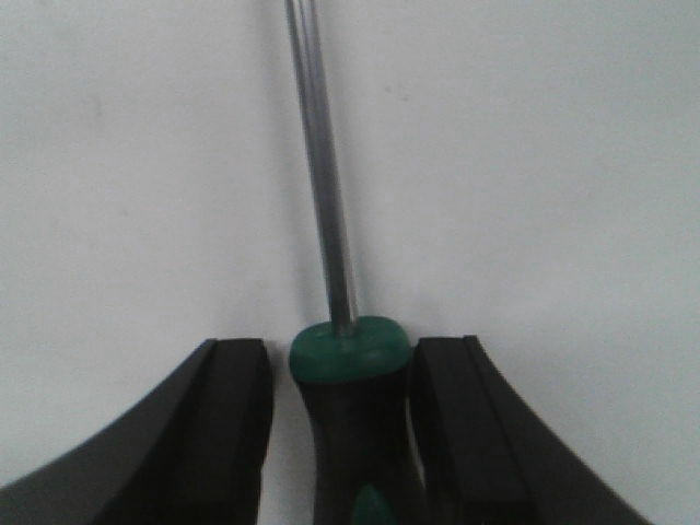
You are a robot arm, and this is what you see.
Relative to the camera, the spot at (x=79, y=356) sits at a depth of 131 millimeters.
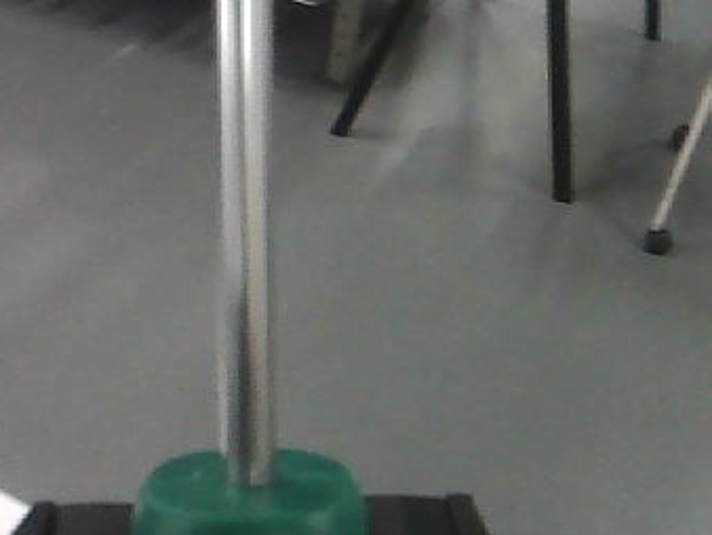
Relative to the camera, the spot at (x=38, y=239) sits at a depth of 2071 millimeters.
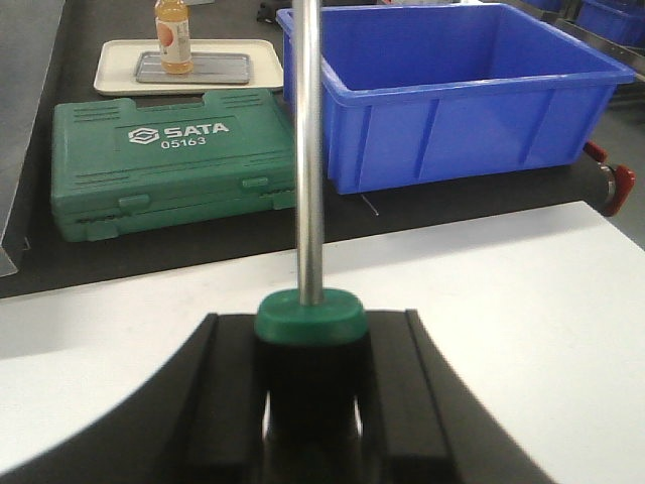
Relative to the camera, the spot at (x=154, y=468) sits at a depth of 64 millimeters.
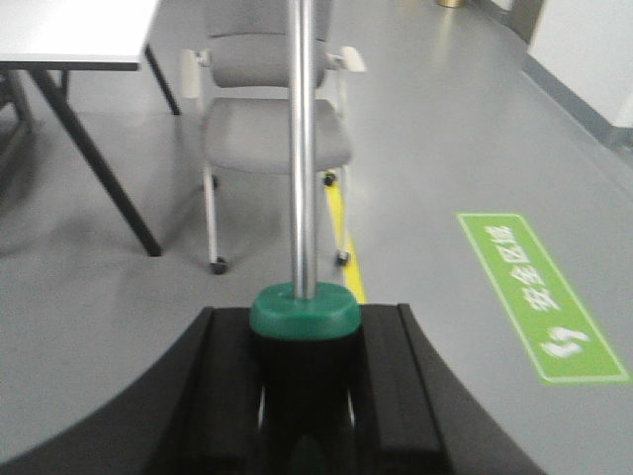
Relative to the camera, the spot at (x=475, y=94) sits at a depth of 2884 millimeters.
